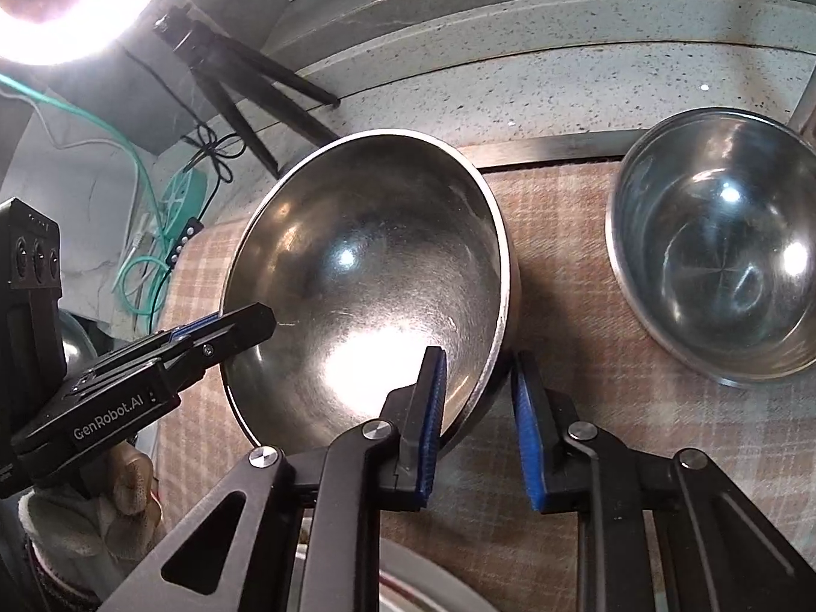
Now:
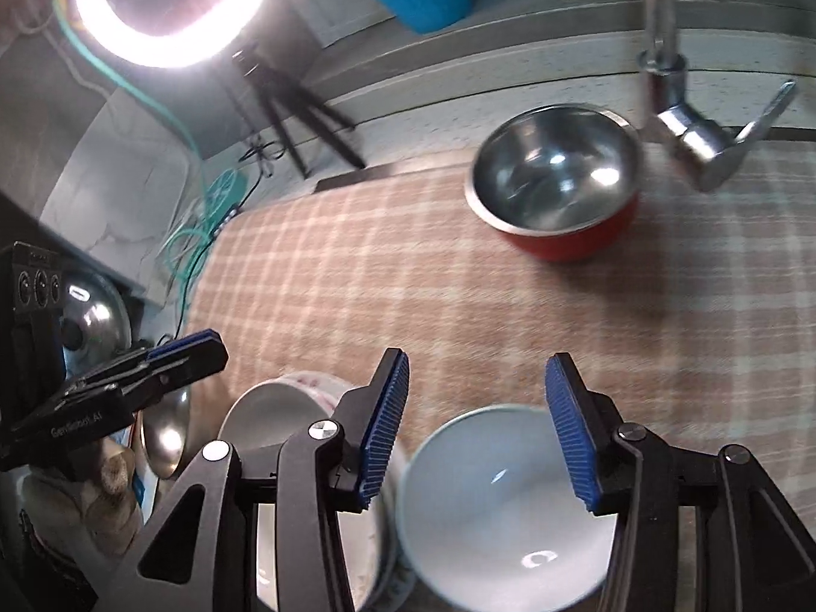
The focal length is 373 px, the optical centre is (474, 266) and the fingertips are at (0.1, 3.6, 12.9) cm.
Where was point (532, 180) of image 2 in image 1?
[680, 214]
